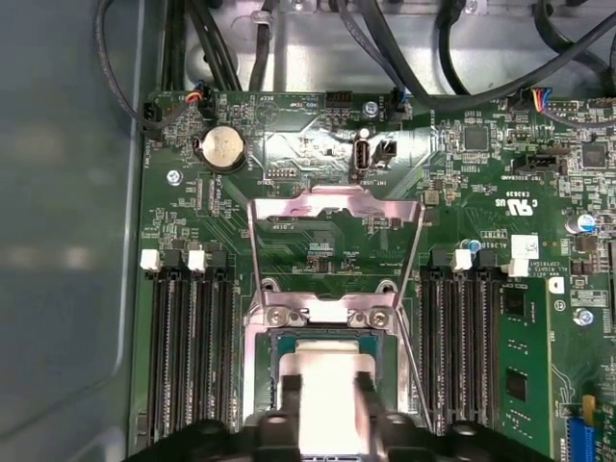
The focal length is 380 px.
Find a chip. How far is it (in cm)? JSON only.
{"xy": [475, 135], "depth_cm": 18.6}
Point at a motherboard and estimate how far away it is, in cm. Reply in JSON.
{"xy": [469, 221], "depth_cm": 18.2}
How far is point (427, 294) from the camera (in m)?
0.176
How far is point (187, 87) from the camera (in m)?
0.206
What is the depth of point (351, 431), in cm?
15.2
